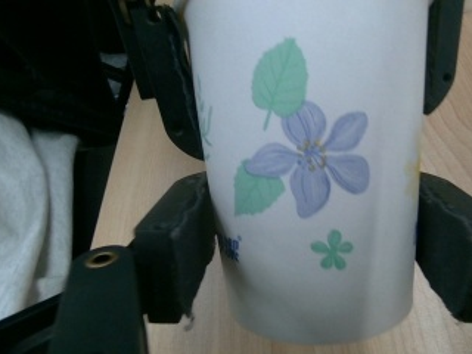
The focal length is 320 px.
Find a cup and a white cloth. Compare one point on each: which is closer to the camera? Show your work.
Cup: pixel (307, 65), depth ≈ 5.7 cm
White cloth: pixel (21, 158), depth ≈ 24.9 cm
Depths: 5.7 < 24.9
Closer: cup
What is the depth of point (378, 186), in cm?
6.6
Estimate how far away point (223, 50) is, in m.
0.060
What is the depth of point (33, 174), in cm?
24.5
